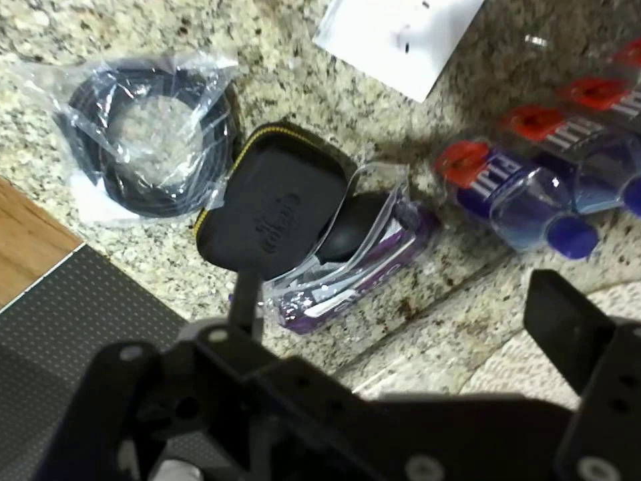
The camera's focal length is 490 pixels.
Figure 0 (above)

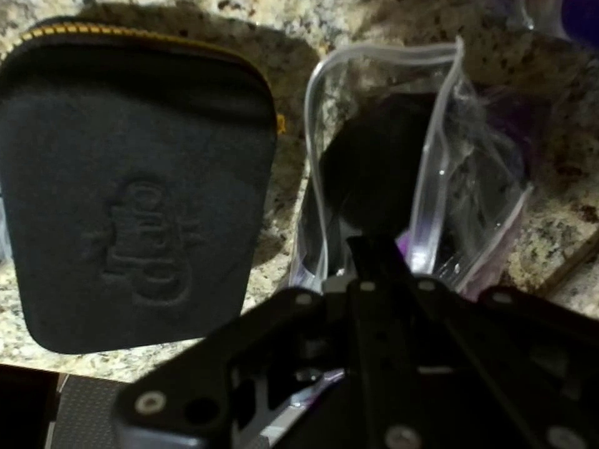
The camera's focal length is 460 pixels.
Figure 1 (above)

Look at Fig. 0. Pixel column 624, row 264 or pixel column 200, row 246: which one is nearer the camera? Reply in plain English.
Between pixel column 624, row 264 and pixel column 200, row 246, the one that comes first in depth is pixel column 200, row 246.
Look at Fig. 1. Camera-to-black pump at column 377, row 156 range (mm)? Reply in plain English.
The estimated depth of the black pump at column 377, row 156 from the camera is 185 millimetres.
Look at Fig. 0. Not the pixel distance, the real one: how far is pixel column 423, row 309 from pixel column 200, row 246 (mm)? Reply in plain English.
The direct distance between pixel column 423, row 309 and pixel column 200, row 246 works out to 236 millimetres.
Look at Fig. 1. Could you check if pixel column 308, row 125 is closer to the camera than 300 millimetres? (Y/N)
Y
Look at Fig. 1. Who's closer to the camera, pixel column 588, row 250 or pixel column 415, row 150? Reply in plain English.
For pixel column 588, row 250 versus pixel column 415, row 150, closer to the camera is pixel column 415, row 150.
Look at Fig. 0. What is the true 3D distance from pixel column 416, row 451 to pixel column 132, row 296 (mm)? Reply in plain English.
The distance from pixel column 416, row 451 to pixel column 132, row 296 is 1554 millimetres.
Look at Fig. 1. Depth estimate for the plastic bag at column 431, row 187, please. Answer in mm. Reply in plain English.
In camera coordinates, the plastic bag at column 431, row 187 has a depth of 176 millimetres.
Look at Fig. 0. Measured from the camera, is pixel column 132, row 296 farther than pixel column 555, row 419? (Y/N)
Y
